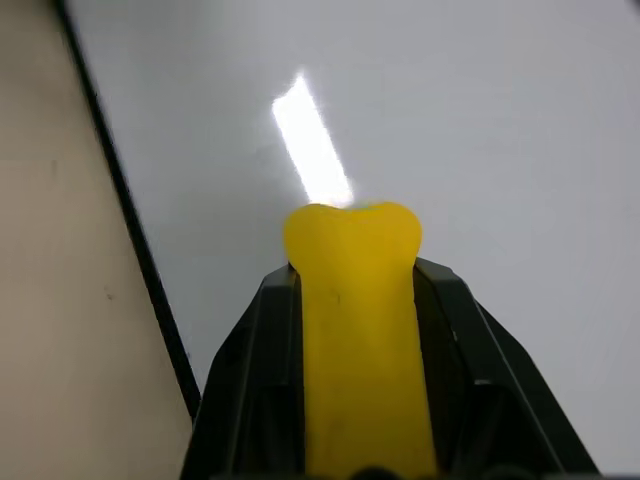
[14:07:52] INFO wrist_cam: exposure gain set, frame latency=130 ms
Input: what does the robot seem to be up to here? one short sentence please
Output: it seems to be holding something in its gripper over a shiny pale surface.
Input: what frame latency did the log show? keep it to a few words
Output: 130 ms
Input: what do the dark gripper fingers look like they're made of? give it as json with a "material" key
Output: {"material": "plastic"}
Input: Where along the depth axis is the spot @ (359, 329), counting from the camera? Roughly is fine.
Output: 8 cm
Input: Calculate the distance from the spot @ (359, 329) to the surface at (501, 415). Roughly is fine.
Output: 3 cm
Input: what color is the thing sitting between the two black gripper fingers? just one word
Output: yellow
